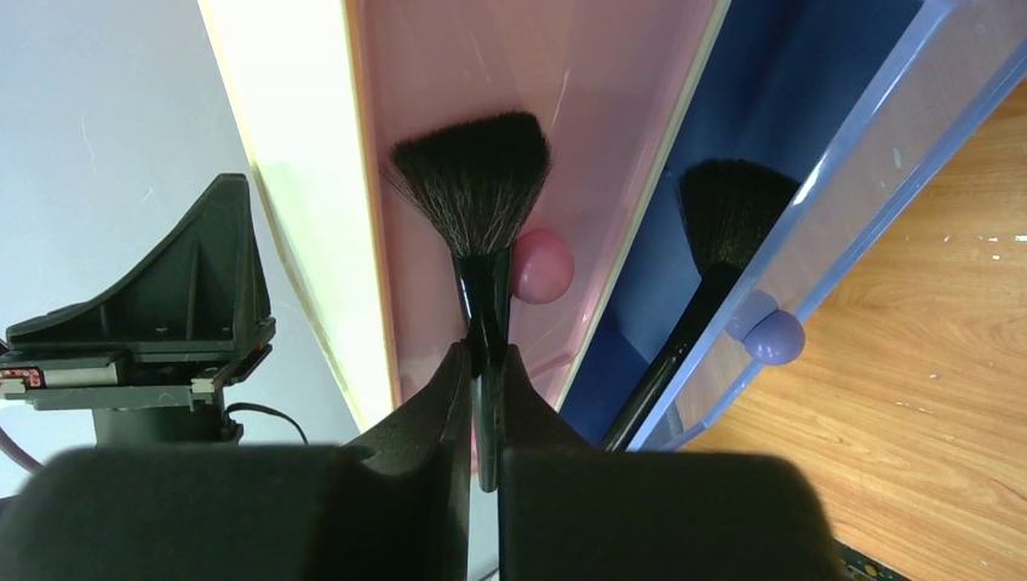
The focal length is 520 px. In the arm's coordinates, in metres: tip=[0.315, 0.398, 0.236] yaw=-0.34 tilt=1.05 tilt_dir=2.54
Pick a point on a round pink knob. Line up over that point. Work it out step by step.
Round pink knob: pixel (544, 259)
Going straight down, the gripper lands at: (896, 189)
Gap right in the image ~ -0.001 m
Gap up in the image ~ 0.026 m, ignoring height (the point only appears below the landing spot because of the viewpoint)
Image right, in the arm's axes = (cos(yaw), sin(yaw)) = (cos(-0.34), sin(-0.34)) = (0.943, -0.333)
Image up, in the arm's axes = (-sin(yaw), cos(yaw)) = (0.333, 0.943)
Move = gap right * image right + gap up * image up = -0.001 * (0.943, -0.333) + 0.026 * (0.333, 0.943) = (0.008, 0.025) m
Target = tip + move = (0.315, 0.398) + (0.008, 0.025) = (0.323, 0.423) m
Length of the move = sqrt(0.008**2 + 0.025**2) = 0.026 m
Already lined up (within 0.02 m)? 0.026 >= 0.02, so no
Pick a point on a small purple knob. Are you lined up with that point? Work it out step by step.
Small purple knob: pixel (775, 339)
Going straight down, the gripper lands at: (896, 189)
Gap right in the image ~ 0.031 m, ignoring height (the point only appears left of the landing spot because of the viewpoint)
Gap up in the image ~ -0.012 m
Image right, in the arm's axes = (cos(yaw), sin(yaw)) = (cos(-0.34), sin(-0.34)) = (0.943, -0.333)
Image up, in the arm's axes = (-sin(yaw), cos(yaw)) = (0.333, 0.943)
Move = gap right * image right + gap up * image up = 0.031 * (0.943, -0.333) + (-0.012) * (0.333, 0.943) = (0.025, -0.022) m
Target = tip + move = (0.315, 0.398) + (0.025, -0.022) = (0.340, 0.376) m
Length of the move = sqrt(0.025**2 + (-0.022)**2) = 0.033 m
Lined up (within 0.02 m)? 0.033 >= 0.02, so no
